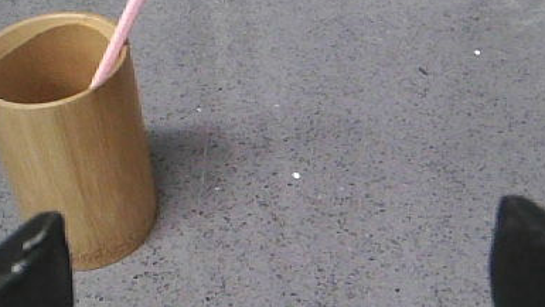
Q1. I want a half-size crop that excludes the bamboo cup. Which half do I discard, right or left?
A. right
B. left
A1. B

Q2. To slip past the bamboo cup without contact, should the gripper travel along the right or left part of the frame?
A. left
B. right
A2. B

